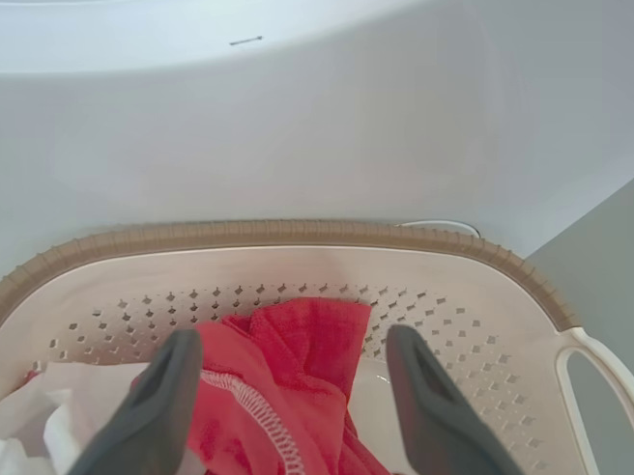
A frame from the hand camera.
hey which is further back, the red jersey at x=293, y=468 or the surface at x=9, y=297 That's the surface at x=9, y=297.
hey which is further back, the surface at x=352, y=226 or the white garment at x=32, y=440 That's the surface at x=352, y=226.
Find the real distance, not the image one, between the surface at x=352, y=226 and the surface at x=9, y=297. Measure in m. The distance is about 0.175 metres.
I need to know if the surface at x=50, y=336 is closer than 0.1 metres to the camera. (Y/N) N.
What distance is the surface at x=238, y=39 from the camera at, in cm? 17.1 centimetres or so.
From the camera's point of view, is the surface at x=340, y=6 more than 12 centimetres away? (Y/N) Y.
